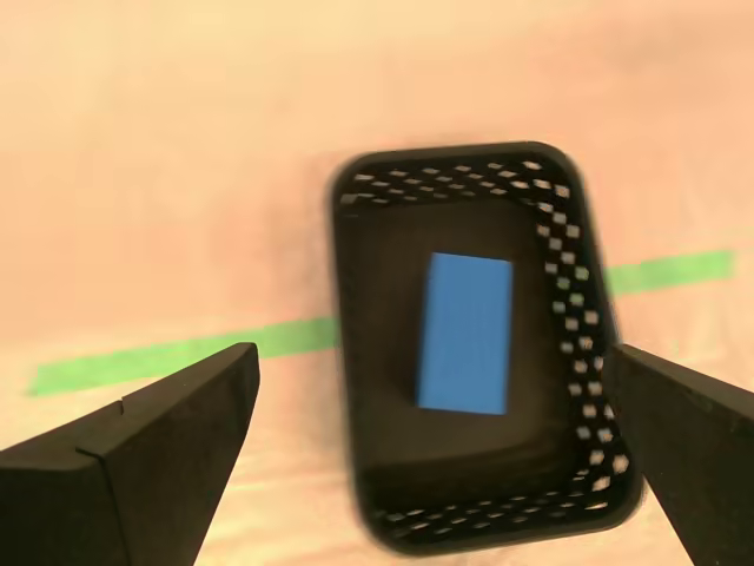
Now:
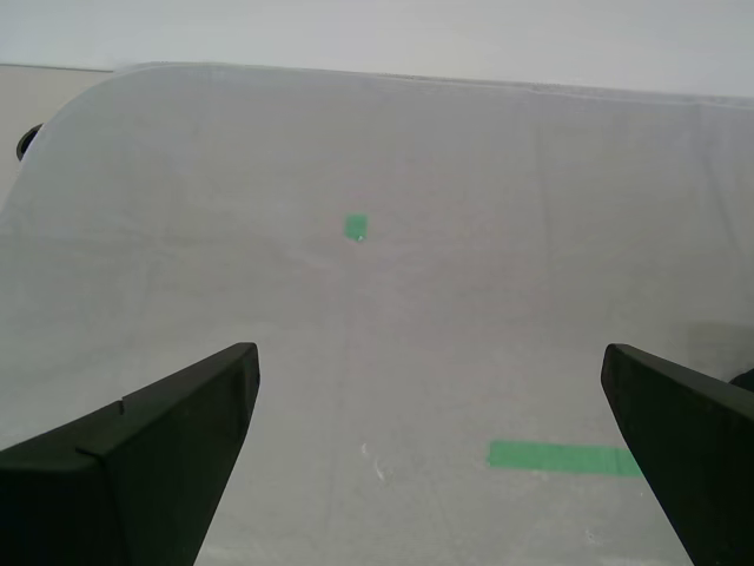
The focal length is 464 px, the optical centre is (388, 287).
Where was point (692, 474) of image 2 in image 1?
on the gripper
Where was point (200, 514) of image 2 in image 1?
on the gripper
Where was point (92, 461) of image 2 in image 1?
on the gripper
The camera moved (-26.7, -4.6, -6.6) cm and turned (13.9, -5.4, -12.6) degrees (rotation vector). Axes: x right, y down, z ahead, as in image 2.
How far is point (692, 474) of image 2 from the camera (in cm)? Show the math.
Same point in image 1: it moves with the camera, so can't triangulate
Depth by eye: about 7.9 cm
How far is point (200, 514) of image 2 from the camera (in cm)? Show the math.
Same point in image 1: it moves with the camera, so can't triangulate
Depth by eye: about 8.1 cm
